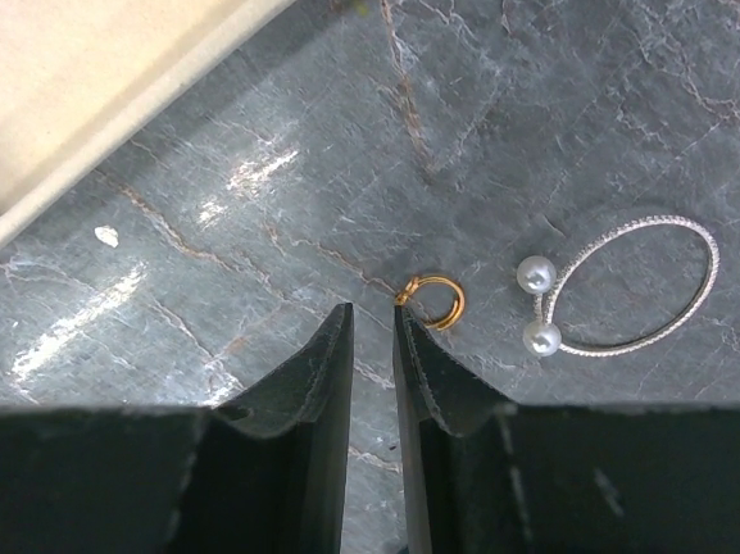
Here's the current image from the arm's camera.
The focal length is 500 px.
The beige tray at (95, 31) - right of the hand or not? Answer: No.
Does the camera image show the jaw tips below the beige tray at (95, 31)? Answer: Yes.
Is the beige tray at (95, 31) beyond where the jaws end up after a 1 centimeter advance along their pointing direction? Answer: Yes.
